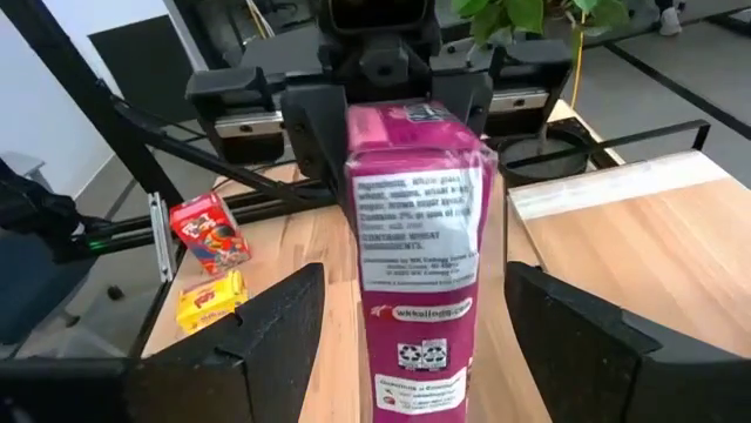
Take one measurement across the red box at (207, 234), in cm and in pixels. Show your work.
Physical span: about 8.0 cm
Endpoints: (187, 245), (235, 221)
Span in the image = sqrt((235 - 187)^2 + (245 - 221)^2) = 54 px
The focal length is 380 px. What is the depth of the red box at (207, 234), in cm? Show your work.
Depth = focal length * physical span / span in the image = 380 * 8.0 / 54 = 56.3 cm
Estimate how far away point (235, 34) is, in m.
3.187
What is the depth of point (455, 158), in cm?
8.3
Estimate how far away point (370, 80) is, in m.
0.190
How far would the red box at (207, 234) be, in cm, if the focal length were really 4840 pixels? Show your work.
Depth = focal length * physical span / span in the image = 4840 * 8.0 / 54 = 717.0 cm
